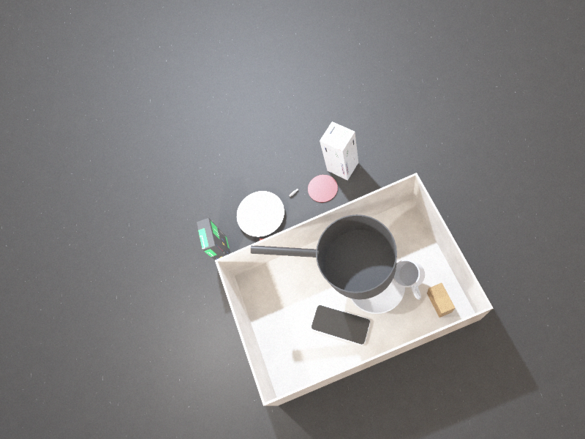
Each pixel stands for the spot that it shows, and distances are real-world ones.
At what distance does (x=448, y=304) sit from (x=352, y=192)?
449 mm

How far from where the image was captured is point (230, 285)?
1364 millimetres

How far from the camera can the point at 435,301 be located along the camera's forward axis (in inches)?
50.65

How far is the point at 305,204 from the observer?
5.009ft

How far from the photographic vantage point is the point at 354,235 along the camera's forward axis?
1.33m

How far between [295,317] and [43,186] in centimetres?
104.4

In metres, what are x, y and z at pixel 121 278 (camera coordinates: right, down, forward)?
(-0.548, 0.189, 1.551)

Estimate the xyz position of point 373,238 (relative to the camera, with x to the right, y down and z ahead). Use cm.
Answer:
(21.9, 5.1, 131.3)

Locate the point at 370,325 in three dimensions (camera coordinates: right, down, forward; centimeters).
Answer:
(21.8, 29.6, 135.7)

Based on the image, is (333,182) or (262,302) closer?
(262,302)

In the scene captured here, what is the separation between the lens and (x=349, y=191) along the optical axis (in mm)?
1515

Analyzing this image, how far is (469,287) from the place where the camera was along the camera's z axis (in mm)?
1263

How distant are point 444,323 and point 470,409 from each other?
222 millimetres

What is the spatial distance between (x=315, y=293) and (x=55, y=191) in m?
1.01

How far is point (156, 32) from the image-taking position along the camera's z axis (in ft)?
6.24

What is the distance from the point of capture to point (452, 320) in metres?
1.32

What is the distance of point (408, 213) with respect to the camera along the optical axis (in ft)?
4.76

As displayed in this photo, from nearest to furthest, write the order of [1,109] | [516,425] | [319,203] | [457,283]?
[516,425] < [457,283] < [319,203] < [1,109]

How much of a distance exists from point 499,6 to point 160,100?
4.050 ft

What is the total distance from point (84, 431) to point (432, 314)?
3.449 feet

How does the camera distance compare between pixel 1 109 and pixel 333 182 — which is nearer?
pixel 333 182

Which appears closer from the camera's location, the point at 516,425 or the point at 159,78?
the point at 516,425

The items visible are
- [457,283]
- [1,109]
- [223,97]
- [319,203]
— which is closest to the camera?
[457,283]
